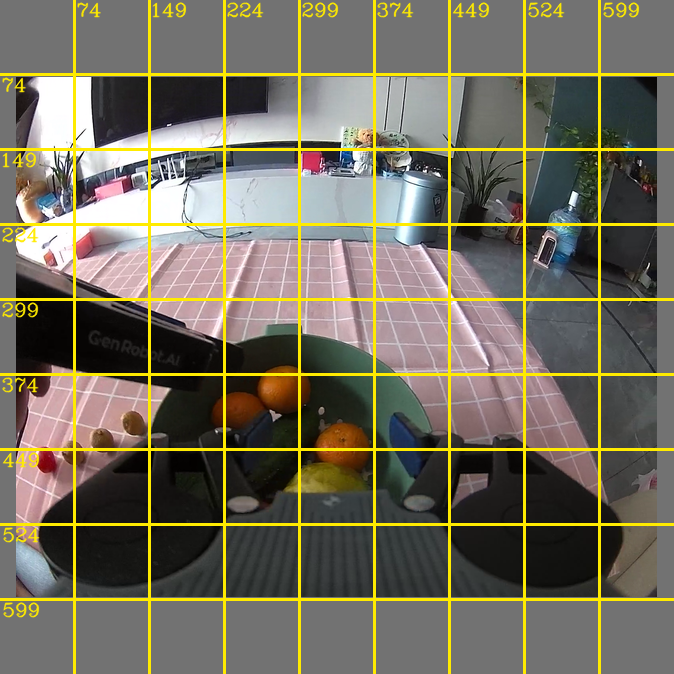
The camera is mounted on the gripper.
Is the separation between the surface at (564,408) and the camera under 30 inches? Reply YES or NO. YES
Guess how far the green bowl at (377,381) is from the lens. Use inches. 9.3 inches
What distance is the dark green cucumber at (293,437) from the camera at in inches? 8.9 inches
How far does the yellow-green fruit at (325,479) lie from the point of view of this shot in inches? 7.1 inches
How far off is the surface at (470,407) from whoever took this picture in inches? 11.7 inches
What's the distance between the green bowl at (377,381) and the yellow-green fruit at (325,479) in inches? 3.6 inches
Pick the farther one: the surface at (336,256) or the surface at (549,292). The surface at (549,292)
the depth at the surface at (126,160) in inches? 53.3 inches
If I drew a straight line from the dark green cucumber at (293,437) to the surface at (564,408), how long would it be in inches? 13.4 inches
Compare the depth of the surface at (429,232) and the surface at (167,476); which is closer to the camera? The surface at (167,476)
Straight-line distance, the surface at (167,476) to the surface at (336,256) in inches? 19.7 inches
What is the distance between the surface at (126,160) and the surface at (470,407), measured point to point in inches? 89.8 inches
